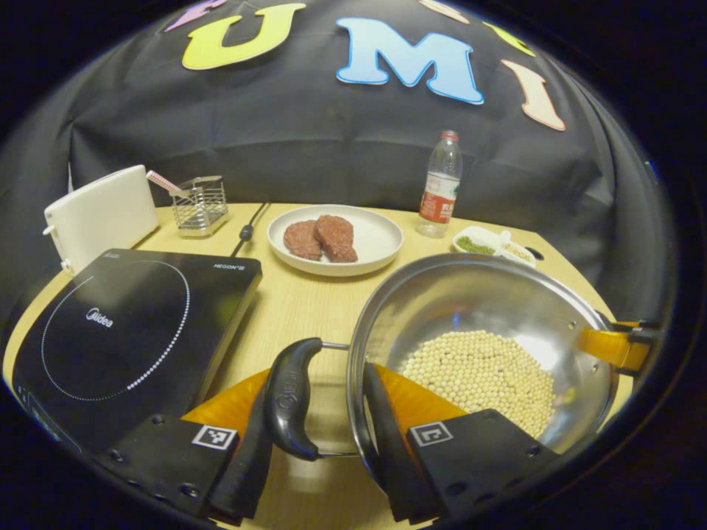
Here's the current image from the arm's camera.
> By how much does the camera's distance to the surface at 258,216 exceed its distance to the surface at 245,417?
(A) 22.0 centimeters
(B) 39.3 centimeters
B
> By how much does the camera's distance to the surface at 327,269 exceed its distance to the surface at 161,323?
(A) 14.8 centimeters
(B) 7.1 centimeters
A
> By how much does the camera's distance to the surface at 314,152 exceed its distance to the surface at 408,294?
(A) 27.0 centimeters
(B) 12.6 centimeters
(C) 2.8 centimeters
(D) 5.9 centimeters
A
